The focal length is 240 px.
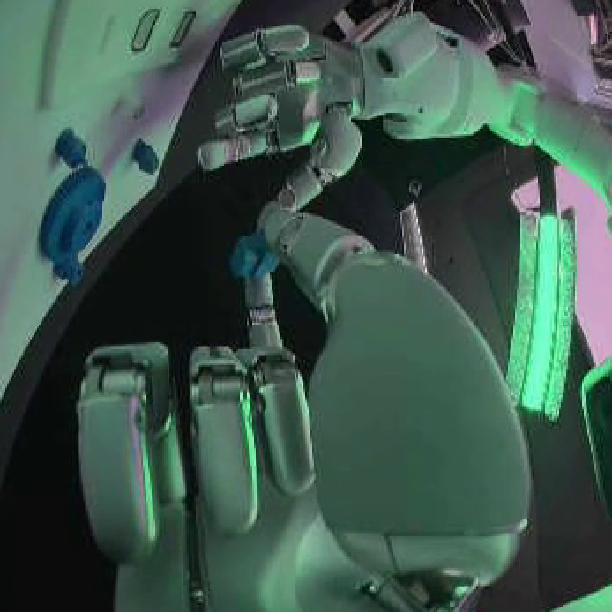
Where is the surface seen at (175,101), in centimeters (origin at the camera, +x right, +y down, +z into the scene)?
(-12.8, -16.1, 18.2)

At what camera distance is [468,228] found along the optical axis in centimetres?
188.2

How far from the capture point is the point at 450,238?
2.012m

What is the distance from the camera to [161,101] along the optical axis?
0.161 metres

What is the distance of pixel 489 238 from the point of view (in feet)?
5.502

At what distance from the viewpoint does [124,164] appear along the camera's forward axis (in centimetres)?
17.0

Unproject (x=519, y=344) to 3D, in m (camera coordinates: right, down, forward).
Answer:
(0.460, 0.060, 0.383)

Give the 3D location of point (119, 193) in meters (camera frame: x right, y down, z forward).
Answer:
(-0.190, -0.094, 0.190)

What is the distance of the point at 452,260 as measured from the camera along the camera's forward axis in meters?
1.908

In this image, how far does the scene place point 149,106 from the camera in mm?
149

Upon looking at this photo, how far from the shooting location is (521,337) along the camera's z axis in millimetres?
382

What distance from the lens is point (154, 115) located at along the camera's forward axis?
16.6 cm
